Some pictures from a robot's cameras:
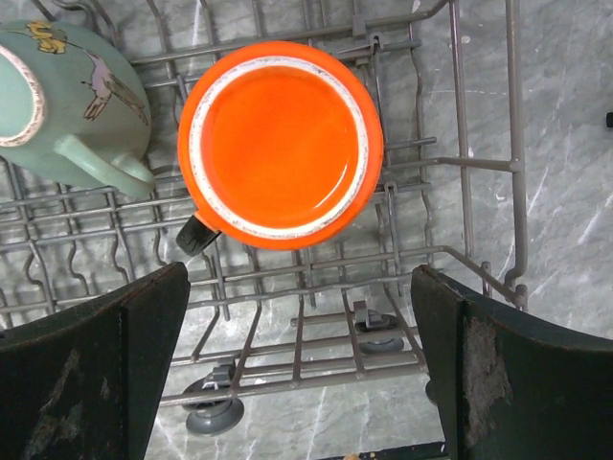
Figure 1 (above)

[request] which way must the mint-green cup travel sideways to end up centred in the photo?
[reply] right
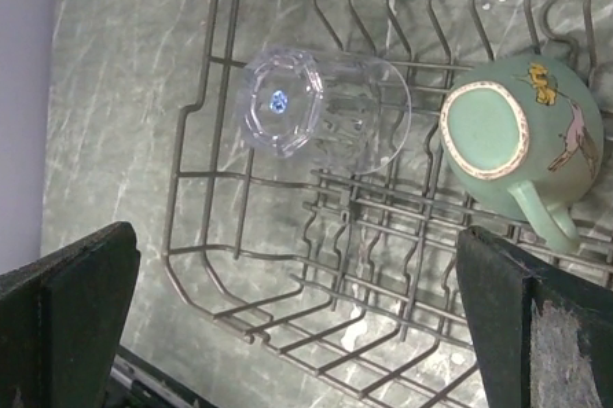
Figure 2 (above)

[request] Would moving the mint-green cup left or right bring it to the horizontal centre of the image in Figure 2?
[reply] left
